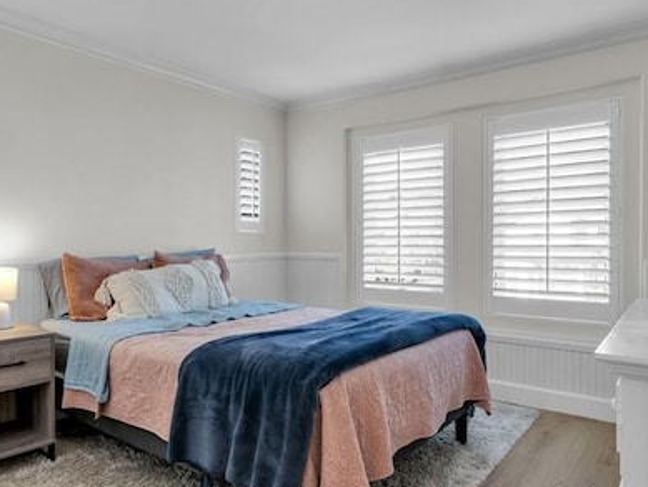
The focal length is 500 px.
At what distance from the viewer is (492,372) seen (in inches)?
162

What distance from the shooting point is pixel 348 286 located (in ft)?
16.0

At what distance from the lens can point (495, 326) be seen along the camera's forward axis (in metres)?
4.14

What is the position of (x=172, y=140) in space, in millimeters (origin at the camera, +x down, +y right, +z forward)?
(-844, -1259, 4055)

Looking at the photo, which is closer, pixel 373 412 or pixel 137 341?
pixel 373 412

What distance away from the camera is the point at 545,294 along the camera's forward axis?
3.92 metres

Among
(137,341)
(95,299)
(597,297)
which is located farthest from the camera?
(597,297)

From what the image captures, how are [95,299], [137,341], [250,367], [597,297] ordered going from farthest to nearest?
[597,297], [95,299], [137,341], [250,367]

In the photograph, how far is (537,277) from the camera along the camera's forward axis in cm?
394

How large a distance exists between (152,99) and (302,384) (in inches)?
115

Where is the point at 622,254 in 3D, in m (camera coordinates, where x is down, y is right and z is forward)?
(0.08, 1.97, 3.67)

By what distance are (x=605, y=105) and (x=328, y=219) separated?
2349mm

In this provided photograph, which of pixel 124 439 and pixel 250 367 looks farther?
pixel 124 439

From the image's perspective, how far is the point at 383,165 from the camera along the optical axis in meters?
4.69

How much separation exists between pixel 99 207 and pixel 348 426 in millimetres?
2531

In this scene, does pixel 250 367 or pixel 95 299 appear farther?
pixel 95 299

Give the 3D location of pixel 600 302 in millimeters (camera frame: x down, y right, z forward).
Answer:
(411, 1872, 3733)

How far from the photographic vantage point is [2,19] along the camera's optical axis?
2.88 m

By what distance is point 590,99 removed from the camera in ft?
12.4

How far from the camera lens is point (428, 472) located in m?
2.68

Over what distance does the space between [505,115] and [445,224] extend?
0.93 m

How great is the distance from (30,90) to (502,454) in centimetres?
362

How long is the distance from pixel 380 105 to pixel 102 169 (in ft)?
8.16
